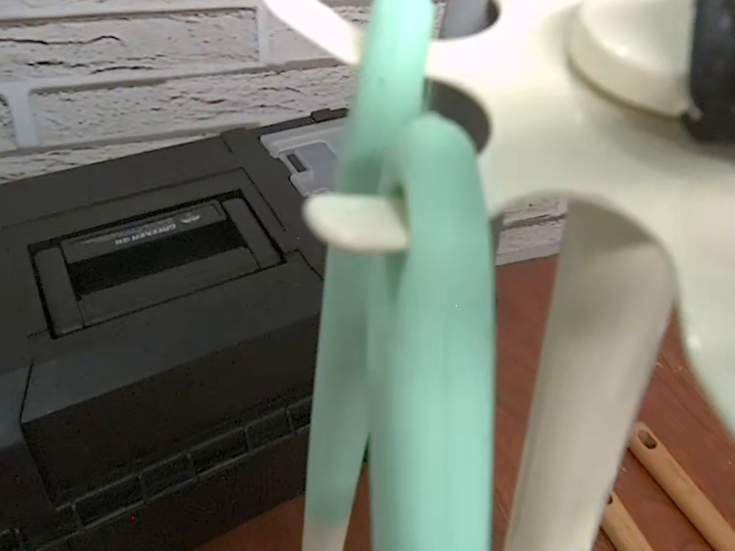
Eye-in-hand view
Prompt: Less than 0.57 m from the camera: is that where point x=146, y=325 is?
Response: yes

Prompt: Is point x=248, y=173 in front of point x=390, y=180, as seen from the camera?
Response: no

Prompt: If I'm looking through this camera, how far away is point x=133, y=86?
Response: The distance between the lens and point x=133, y=86 is 0.502 m.

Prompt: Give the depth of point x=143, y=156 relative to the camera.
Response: The z-distance from the camera to point x=143, y=156 is 0.467 m.

